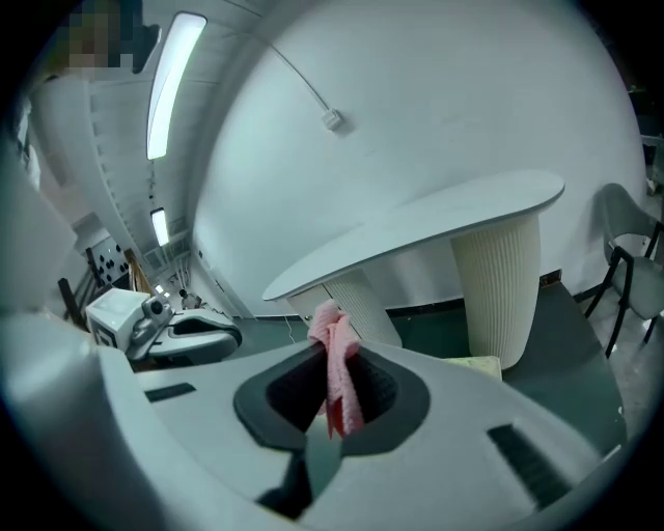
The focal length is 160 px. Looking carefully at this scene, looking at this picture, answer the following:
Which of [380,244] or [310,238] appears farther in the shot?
[310,238]

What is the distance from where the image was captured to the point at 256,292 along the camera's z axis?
2.211m

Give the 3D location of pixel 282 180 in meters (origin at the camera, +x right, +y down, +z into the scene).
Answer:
(-0.373, -0.576, 1.017)

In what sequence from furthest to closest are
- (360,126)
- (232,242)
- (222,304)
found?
(222,304), (232,242), (360,126)

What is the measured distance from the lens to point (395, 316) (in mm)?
1160

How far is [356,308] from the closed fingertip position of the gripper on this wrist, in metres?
0.590

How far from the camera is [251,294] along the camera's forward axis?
235.3 centimetres

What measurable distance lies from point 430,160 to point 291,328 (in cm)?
214.5

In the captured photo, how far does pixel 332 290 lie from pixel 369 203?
54.0 centimetres

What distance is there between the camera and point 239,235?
1.656 m

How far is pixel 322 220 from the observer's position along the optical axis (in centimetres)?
104.1

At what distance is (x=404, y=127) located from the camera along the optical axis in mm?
560

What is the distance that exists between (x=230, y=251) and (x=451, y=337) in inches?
100.76

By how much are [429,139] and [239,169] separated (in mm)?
1442

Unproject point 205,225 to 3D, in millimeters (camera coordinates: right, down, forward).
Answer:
(-2061, -572, 2051)

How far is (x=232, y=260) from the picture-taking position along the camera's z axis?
2.085m

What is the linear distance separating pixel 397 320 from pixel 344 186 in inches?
40.46

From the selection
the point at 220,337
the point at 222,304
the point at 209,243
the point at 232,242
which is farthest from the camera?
the point at 222,304

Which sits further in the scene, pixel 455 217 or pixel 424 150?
pixel 424 150

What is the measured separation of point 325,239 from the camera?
43.81 inches

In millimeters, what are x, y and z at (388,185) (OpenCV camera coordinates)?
(280, -398, 745)

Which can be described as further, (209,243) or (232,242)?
(209,243)

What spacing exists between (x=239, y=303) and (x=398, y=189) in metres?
3.608

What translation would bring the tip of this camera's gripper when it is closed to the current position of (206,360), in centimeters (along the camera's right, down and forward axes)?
(-12.5, 4.9, 1.1)

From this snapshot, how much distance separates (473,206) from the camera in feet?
0.951

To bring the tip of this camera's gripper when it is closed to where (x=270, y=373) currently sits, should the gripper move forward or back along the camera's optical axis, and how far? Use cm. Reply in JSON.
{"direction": "back", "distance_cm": 5.0}

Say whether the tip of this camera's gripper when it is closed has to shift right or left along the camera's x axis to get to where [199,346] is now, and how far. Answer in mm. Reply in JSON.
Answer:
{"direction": "left", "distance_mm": 125}
